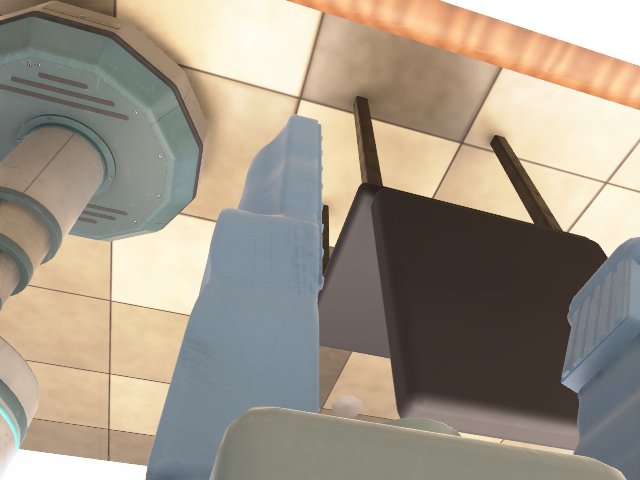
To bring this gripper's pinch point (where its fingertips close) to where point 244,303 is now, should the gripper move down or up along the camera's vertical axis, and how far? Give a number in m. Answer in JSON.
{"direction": "down", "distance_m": 0.032}

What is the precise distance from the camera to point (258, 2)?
0.999m

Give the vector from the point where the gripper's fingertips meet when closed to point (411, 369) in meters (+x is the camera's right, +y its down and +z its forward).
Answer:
(0.096, 0.154, 0.339)

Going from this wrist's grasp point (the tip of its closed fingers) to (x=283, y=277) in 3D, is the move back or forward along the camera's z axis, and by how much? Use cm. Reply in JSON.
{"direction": "back", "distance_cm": 6.6}

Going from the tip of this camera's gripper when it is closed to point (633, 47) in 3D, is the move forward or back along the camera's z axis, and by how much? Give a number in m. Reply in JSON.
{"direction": "forward", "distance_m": 0.129}

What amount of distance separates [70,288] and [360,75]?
3.694ft

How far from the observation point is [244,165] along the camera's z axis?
1246 mm

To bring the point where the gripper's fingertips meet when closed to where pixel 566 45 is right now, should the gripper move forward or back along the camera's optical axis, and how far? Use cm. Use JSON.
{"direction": "forward", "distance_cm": 14.1}

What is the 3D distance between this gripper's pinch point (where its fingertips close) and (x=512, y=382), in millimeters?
449

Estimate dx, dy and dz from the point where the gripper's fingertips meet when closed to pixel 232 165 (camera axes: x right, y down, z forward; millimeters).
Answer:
(-224, -171, 1097)

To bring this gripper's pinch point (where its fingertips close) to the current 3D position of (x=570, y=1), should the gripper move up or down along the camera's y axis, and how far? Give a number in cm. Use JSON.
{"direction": "up", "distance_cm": 10.8}

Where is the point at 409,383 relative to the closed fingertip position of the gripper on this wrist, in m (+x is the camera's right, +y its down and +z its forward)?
(0.092, 0.165, 0.329)

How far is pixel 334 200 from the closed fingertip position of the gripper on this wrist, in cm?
117.0

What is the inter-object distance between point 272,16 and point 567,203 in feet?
3.000

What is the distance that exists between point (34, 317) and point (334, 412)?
1877 mm

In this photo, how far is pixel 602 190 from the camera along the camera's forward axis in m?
1.290

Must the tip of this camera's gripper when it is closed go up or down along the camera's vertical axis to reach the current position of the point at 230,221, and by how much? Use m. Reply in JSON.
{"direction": "down", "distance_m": 0.019}

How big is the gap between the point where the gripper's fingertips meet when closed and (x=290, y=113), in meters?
1.046

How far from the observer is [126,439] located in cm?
214.0

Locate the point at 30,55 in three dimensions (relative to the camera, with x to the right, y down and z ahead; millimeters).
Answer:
(-527, -336, 874)
